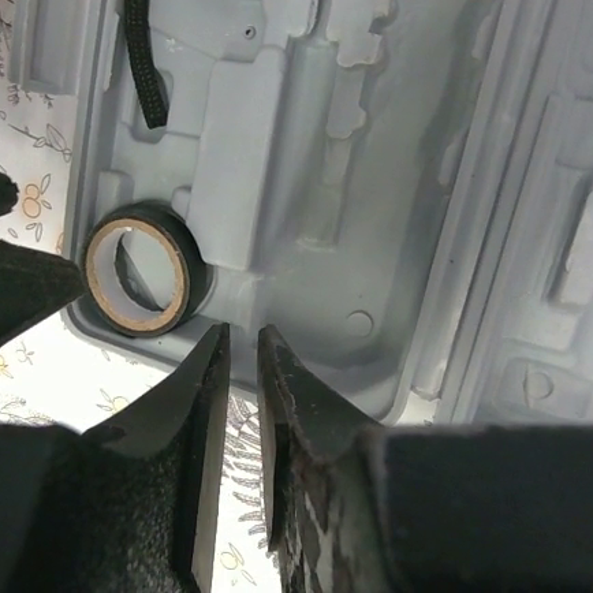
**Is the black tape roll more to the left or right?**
left

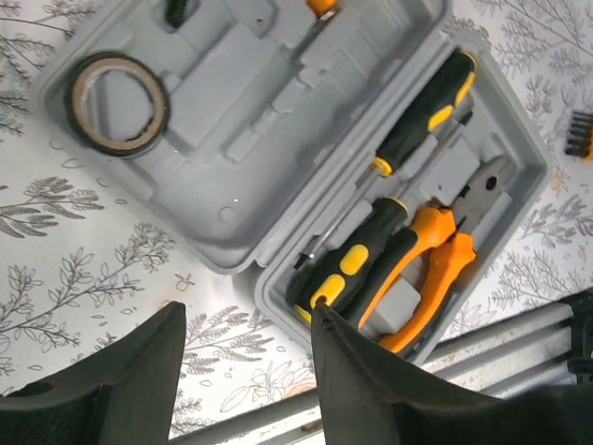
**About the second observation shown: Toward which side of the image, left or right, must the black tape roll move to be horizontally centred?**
right

